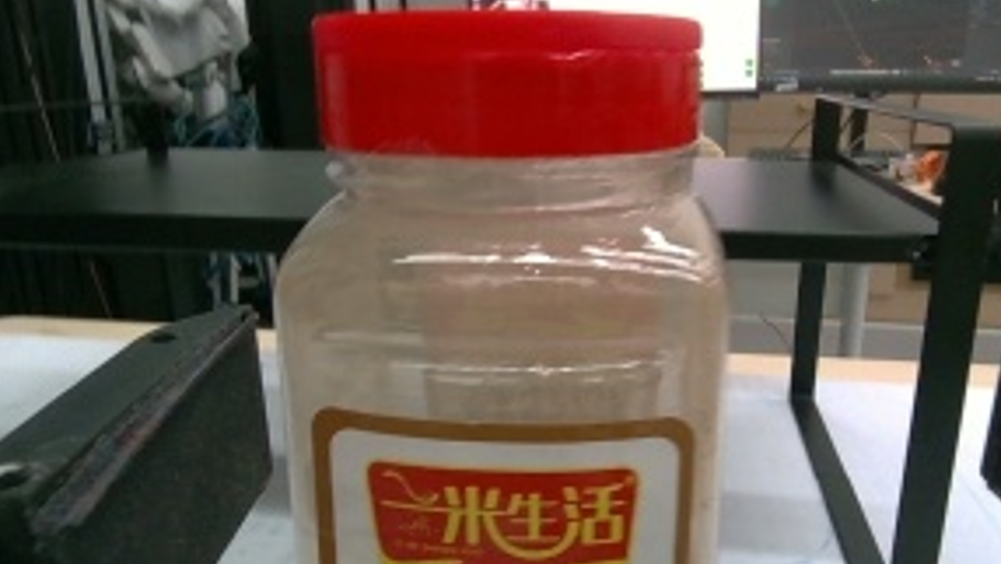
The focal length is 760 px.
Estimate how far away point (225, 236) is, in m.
0.263
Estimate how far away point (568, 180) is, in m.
0.100
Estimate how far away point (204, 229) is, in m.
0.264
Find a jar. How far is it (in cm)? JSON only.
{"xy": [502, 397], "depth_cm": 10.3}
